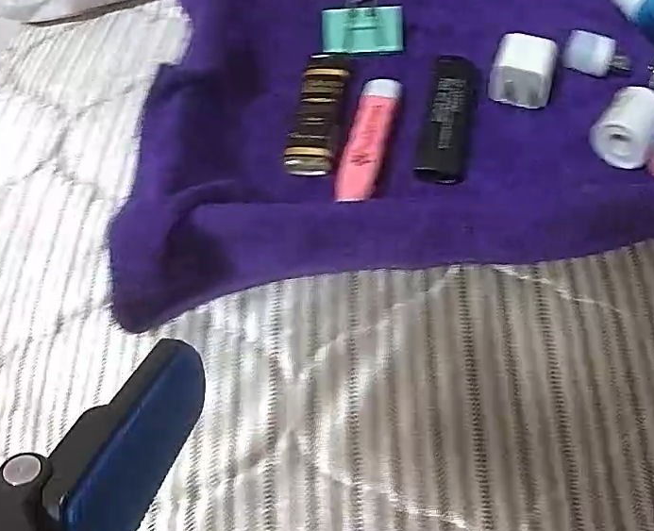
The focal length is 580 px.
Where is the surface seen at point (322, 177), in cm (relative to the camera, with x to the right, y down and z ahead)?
(-0.3, -4.1, 27.1)

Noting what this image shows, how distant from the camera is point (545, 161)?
0.855 feet

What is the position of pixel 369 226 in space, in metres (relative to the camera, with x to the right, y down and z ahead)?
(0.017, -0.015, 0.226)

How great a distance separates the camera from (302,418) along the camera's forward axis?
222 millimetres

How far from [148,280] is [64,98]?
0.19 metres

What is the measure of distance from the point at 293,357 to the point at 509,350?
8.7 centimetres

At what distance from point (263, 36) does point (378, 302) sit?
180mm

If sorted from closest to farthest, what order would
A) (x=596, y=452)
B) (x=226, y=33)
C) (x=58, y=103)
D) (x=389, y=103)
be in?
1. (x=596, y=452)
2. (x=389, y=103)
3. (x=226, y=33)
4. (x=58, y=103)

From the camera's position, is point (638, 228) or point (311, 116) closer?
point (638, 228)

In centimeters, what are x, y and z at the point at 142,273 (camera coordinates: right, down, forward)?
(-7.3, 0.5, 21.9)

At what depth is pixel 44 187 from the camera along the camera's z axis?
0.991ft

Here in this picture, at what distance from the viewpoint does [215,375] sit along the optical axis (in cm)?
23.5

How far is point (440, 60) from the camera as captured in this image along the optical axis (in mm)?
288

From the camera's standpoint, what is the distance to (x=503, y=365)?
0.22m

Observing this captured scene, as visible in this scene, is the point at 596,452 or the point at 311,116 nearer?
the point at 596,452

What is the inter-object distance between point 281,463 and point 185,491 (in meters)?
0.04

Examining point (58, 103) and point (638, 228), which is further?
point (58, 103)

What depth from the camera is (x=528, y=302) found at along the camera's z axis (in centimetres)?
23.2

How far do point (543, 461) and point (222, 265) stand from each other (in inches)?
5.94

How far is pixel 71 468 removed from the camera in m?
0.08

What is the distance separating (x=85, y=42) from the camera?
365mm

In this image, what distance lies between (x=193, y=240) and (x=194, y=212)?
0.01 m

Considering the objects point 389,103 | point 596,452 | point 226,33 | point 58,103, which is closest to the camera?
point 596,452
